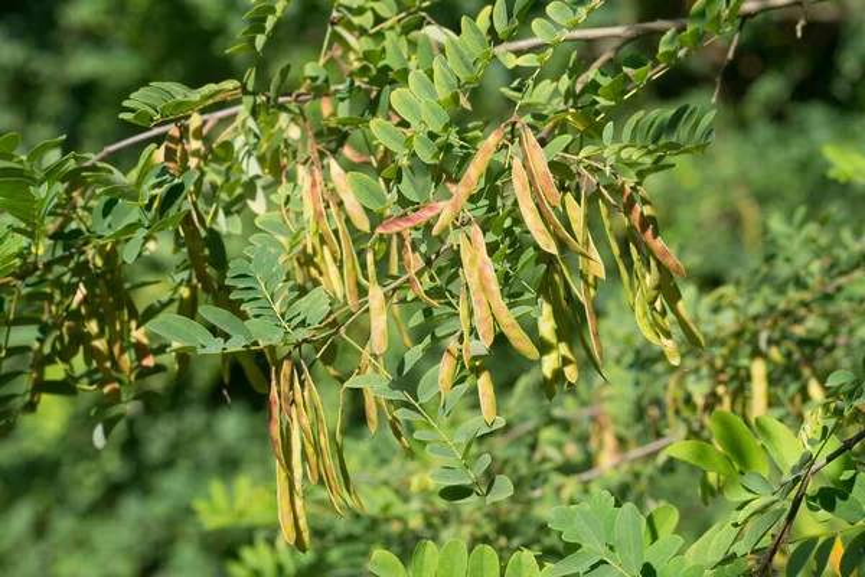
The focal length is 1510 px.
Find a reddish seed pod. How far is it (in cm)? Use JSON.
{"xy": [469, 181], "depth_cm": 81.9}
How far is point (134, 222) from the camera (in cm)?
96.2
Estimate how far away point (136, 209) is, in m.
0.970
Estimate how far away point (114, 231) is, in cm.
97.2
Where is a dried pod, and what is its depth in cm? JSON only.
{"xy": [498, 299], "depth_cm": 80.9}
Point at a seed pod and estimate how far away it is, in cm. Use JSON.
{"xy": [297, 486], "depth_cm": 85.8}
